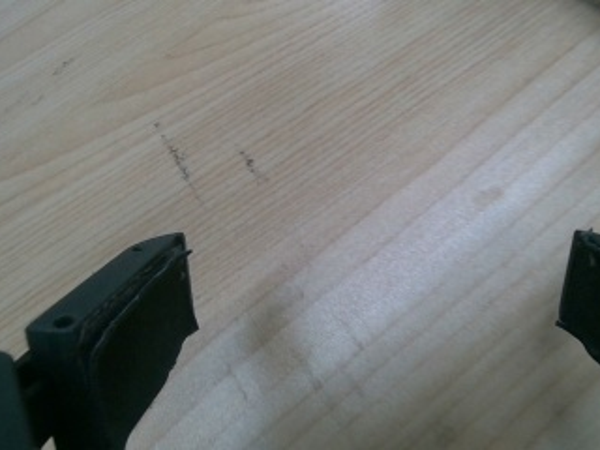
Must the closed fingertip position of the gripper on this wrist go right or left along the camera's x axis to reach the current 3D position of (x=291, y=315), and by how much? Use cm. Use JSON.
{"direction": "left", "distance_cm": 2.1}

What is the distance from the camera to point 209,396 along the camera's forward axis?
0.398ft

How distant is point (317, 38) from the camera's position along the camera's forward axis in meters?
0.156

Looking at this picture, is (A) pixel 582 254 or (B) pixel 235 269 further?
(B) pixel 235 269

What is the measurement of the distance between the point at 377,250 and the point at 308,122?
5.3cm

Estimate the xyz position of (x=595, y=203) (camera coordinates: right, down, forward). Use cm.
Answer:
(8.8, -0.6, 11.3)

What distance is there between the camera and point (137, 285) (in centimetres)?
7.5

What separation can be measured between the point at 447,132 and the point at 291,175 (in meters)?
0.054

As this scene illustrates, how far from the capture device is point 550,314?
0.107m

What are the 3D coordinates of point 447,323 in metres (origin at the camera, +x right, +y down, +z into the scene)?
(0.042, 0.028, 0.112)

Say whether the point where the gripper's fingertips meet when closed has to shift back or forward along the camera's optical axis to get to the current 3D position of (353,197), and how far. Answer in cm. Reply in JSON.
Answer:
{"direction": "forward", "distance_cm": 1.9}

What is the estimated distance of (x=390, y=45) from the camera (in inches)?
5.82

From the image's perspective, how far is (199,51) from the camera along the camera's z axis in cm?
16.7

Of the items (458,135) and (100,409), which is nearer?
(100,409)

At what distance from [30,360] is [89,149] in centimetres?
12.1

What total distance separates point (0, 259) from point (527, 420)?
0.179 meters

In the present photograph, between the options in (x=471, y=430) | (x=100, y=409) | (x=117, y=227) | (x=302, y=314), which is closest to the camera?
(x=100, y=409)

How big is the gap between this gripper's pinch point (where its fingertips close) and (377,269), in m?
0.012

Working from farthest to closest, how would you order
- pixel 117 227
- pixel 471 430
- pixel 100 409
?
1. pixel 117 227
2. pixel 471 430
3. pixel 100 409

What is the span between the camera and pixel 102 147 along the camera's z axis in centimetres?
16.2

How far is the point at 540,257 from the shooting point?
112 mm

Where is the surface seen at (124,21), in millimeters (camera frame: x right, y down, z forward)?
(-76, -89, 183)

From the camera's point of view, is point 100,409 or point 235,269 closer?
point 100,409

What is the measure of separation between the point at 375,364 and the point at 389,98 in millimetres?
89

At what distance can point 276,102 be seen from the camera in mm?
151

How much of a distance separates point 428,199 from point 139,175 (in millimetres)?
103

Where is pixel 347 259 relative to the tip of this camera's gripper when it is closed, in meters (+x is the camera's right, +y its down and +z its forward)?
(-0.004, 0.003, 0.013)
